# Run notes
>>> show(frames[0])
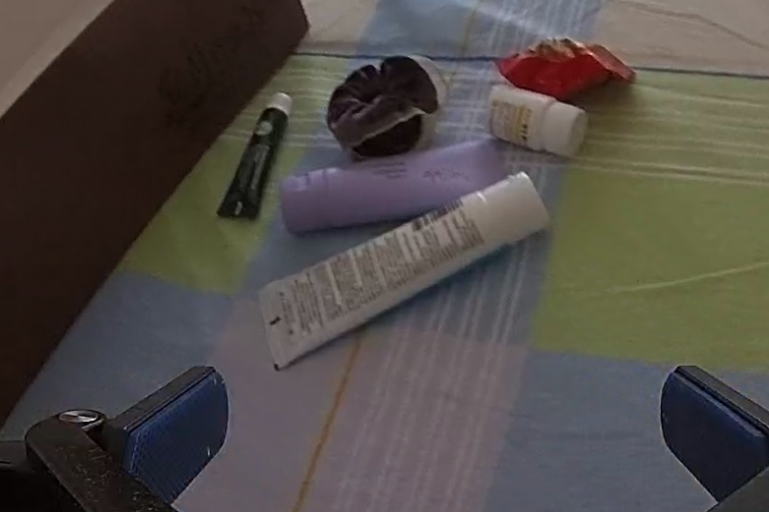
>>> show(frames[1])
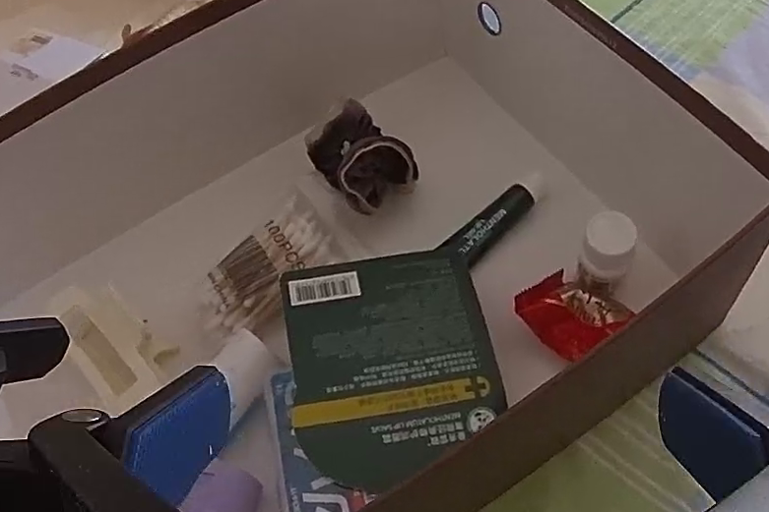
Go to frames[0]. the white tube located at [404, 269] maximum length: 14.4 centimetres
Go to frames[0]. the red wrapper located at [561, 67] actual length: 5.4 centimetres
